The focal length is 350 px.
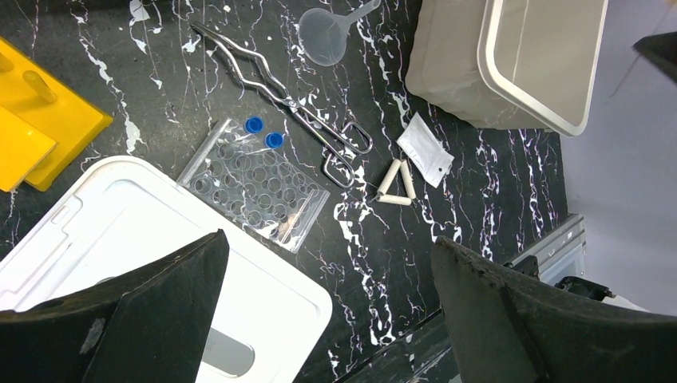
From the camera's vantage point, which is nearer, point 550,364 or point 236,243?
point 550,364

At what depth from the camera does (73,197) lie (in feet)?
0.903

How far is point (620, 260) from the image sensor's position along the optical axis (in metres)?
0.702

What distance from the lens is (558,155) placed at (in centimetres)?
68.2

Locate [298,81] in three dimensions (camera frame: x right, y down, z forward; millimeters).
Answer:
(-38, -126, 383)

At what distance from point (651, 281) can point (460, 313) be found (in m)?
0.820

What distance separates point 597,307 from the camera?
0.231 ft

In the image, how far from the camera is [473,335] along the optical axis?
103 millimetres

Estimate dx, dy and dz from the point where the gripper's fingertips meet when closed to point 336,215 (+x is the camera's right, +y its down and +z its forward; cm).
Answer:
(0.7, 0.8, 27.0)

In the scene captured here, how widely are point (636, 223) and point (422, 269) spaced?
1.590 ft

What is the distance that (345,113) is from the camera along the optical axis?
41.7 centimetres

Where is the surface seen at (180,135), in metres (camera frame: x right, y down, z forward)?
(-0.144, -0.056, 0.324)

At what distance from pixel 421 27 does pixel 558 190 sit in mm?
467

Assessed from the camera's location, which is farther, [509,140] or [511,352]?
[509,140]

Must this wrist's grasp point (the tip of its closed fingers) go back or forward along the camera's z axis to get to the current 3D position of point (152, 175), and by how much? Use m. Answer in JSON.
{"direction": "forward", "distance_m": 0.154}

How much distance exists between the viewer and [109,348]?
0.070 m

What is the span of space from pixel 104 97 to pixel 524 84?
21.14 inches

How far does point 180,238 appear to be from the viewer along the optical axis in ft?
1.042

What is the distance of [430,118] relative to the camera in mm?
492

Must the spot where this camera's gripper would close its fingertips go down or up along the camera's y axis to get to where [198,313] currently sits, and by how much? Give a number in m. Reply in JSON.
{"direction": "down", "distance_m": 0.022}

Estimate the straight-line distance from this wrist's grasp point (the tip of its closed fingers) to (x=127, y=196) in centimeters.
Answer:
22.7

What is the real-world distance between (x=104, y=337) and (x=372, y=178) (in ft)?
1.284

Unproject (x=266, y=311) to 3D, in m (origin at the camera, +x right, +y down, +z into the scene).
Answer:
(-0.070, 0.124, 0.365)

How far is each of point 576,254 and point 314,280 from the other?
64.6 centimetres

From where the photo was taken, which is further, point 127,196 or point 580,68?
point 580,68

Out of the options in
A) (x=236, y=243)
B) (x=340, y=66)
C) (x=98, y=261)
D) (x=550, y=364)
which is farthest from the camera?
(x=340, y=66)

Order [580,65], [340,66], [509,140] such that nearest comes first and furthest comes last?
1. [340,66]
2. [580,65]
3. [509,140]
